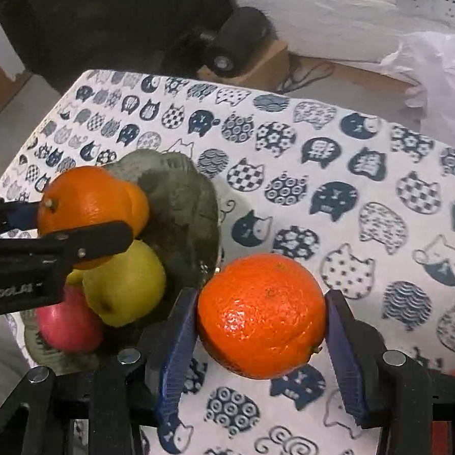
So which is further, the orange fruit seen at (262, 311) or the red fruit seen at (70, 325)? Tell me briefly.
That's the red fruit.
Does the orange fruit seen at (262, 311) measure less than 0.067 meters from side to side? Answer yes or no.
Yes.
